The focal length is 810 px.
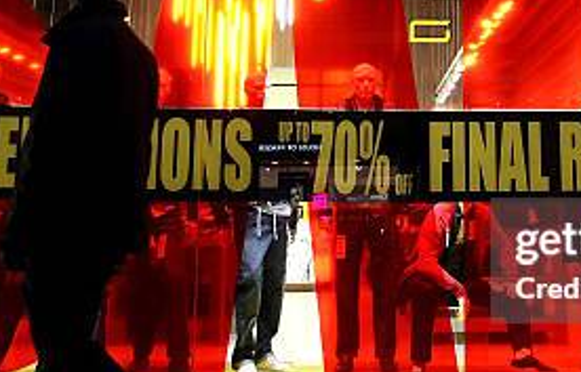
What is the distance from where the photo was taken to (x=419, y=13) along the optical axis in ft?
12.5

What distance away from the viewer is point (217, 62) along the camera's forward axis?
379 cm

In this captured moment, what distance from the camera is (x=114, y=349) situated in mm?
3746

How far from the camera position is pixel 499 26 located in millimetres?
3743

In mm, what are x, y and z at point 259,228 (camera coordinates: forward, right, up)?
(3708, -130, -185)

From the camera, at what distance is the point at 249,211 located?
12.1 ft

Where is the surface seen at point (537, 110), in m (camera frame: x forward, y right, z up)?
(3.53, 1.11, 0.34)

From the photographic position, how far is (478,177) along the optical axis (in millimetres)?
3524

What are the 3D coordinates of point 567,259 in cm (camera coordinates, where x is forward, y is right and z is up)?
(356, 124, -33)

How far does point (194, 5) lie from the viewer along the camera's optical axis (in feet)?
12.7

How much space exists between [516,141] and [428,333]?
0.95 meters

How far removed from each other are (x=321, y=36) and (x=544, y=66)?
1.05 metres

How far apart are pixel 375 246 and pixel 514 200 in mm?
659

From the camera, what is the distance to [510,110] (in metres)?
3.55

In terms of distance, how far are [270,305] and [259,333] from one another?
131 mm

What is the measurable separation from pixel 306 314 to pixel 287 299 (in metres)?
0.11

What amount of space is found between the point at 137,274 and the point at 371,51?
4.85ft

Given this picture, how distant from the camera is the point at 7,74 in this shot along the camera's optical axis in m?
3.80
